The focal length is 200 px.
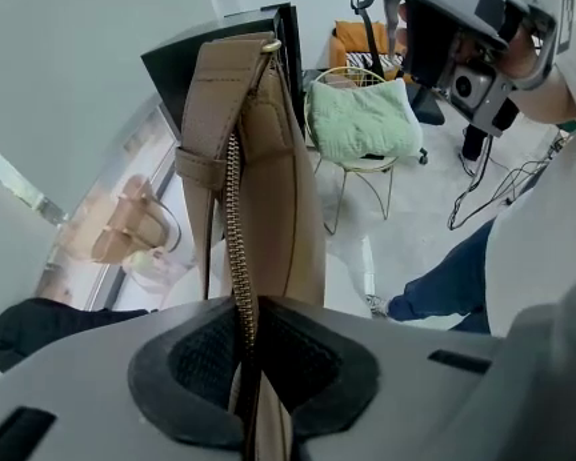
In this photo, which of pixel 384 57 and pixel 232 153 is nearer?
pixel 232 153

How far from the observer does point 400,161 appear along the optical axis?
1.51m

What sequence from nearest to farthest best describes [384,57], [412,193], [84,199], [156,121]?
[84,199], [156,121], [412,193], [384,57]

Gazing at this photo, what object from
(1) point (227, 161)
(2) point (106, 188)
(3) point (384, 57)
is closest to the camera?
(1) point (227, 161)

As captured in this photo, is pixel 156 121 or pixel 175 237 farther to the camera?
pixel 156 121

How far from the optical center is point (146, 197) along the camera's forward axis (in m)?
0.60

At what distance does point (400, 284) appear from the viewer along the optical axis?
106.9cm

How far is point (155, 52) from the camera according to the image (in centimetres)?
29.9

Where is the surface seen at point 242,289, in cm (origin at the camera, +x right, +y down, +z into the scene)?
(-2.2, 3.0, 9.7)

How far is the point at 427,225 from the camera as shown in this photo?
4.063ft

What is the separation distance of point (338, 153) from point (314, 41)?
7.776ft

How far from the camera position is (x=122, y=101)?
465 mm

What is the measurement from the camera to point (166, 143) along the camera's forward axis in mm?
1044

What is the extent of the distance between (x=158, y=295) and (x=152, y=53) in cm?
80.2

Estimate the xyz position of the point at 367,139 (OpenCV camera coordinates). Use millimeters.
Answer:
(341, -366, 773)

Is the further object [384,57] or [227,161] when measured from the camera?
[384,57]

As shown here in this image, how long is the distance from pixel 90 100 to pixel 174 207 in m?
0.59

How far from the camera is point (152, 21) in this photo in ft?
1.51

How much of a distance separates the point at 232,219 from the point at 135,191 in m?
0.72

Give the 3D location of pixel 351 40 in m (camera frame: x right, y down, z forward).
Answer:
(0.880, -2.199, 1.771)

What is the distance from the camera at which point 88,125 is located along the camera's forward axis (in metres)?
0.37

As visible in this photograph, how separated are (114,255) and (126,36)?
2.714 ft

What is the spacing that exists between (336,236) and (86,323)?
120.4 centimetres
